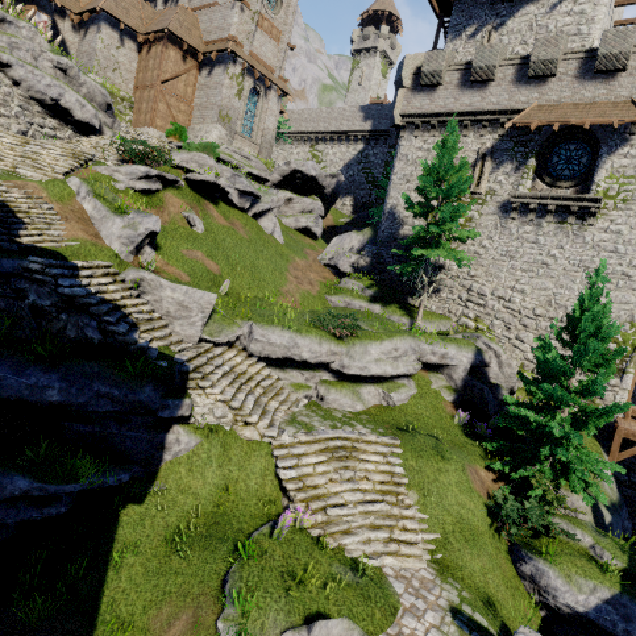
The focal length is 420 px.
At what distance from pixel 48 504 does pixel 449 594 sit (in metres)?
9.14

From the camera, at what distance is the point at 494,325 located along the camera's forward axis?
21943 millimetres

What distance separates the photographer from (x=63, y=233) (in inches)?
538

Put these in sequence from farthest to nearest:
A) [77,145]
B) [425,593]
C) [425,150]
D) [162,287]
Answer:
1. [425,150]
2. [77,145]
3. [162,287]
4. [425,593]

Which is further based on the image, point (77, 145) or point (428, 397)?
point (77, 145)

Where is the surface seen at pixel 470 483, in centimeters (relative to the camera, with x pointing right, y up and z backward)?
(474, -513, -1286)

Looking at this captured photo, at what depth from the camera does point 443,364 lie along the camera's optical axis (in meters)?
17.6

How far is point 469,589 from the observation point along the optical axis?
1026cm

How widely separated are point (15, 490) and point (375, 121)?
1654 inches

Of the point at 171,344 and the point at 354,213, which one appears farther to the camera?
the point at 354,213

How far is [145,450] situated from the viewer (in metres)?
10.7

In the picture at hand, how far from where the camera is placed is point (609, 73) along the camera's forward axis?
1976 centimetres

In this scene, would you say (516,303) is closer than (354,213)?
Yes

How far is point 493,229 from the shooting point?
22.9 metres

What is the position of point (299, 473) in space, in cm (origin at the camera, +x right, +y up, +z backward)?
(-49, -424, -1151)

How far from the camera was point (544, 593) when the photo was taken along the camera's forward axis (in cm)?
1102

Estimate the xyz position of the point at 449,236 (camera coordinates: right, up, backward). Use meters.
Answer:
(6.93, 4.28, -21.89)

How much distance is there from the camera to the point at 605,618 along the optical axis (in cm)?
1026

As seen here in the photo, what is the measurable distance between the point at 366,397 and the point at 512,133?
16879mm

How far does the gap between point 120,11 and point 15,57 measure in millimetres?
14667

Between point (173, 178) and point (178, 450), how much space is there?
43.3ft

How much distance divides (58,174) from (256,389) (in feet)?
35.6

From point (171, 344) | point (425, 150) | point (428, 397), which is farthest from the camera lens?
point (425, 150)
